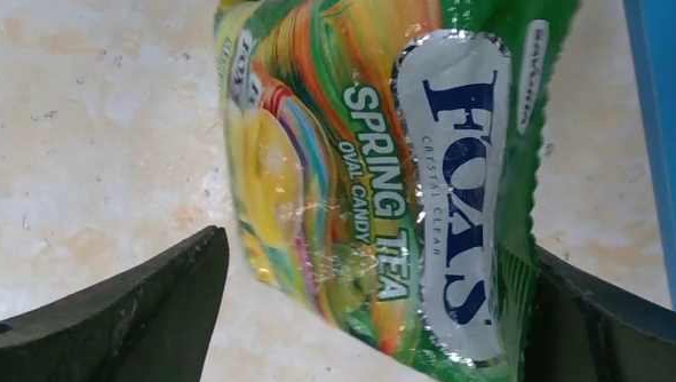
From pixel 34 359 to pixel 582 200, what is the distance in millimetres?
226

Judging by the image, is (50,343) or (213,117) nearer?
(50,343)

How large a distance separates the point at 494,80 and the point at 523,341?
59 mm

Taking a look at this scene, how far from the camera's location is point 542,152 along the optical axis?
0.223 m

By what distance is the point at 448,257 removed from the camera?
117 mm

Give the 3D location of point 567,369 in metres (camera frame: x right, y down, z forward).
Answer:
(0.044, 0.034, 0.093)

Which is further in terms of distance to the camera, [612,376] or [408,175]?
[408,175]

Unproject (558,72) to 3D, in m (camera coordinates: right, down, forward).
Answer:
(0.099, -0.053, 0.212)

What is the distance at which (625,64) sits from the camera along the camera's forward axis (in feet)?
0.690

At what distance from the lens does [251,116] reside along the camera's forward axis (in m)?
0.165

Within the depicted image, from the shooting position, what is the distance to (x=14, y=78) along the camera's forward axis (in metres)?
0.213

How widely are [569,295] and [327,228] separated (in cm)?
7.2

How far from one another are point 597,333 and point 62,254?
23.2 centimetres

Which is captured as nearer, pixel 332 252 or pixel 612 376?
pixel 612 376

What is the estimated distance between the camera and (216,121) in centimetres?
21.9

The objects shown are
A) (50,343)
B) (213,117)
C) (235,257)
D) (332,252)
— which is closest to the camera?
(50,343)

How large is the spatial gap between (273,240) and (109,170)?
0.103m

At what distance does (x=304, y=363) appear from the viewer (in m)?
0.256

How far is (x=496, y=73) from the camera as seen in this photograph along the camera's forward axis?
99 millimetres

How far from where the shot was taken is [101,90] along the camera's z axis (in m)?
0.215

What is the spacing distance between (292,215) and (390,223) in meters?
0.040

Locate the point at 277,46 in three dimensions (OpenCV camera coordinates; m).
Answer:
(-0.018, -0.044, 0.150)

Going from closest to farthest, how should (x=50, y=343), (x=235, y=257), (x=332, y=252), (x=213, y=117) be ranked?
1. (x=50, y=343)
2. (x=332, y=252)
3. (x=213, y=117)
4. (x=235, y=257)
